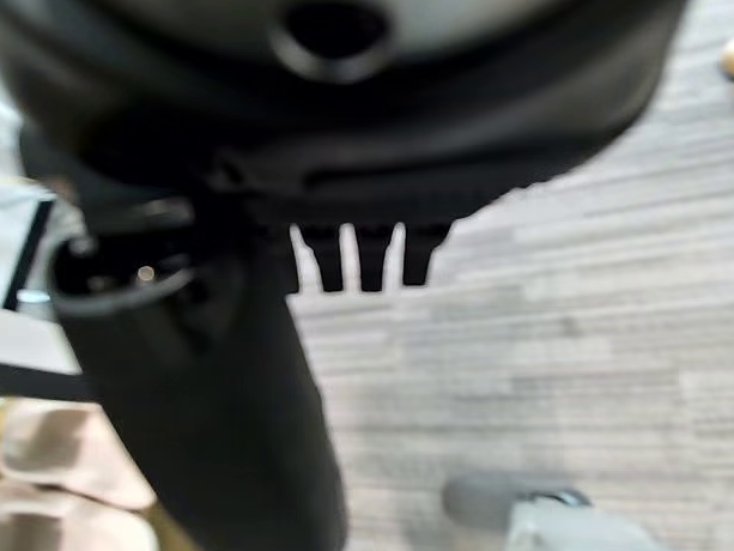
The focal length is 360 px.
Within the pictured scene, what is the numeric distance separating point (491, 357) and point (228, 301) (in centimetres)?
53.1

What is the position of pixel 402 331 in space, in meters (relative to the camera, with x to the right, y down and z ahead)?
(0.060, 0.094, 0.598)

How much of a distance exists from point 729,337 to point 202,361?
625mm

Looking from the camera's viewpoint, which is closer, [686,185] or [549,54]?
[549,54]

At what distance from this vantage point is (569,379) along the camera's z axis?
1.608 feet

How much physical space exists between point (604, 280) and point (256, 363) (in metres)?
0.58

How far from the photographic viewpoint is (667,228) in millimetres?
510

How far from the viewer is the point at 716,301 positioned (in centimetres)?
46.1

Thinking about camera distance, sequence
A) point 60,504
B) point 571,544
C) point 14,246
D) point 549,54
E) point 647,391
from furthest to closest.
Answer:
point 14,246
point 647,391
point 60,504
point 571,544
point 549,54

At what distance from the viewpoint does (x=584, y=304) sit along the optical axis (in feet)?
1.69

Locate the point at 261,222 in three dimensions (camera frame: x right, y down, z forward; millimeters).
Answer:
(-19, -9, 64)

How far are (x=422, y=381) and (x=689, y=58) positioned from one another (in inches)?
26.37

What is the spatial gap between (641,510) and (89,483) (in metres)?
0.63

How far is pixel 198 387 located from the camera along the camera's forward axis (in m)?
0.06

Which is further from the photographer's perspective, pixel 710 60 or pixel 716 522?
pixel 710 60

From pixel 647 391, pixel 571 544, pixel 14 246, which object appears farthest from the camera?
pixel 14 246

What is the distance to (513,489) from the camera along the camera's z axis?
471mm

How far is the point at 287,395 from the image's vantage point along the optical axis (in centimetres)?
7.4

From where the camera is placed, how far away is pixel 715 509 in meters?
0.40

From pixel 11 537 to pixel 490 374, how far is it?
1.894 ft

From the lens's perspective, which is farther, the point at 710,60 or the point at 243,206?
the point at 710,60

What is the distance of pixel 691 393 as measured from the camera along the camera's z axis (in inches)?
17.30

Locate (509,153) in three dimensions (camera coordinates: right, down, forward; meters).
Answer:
(0.021, -0.018, 0.054)
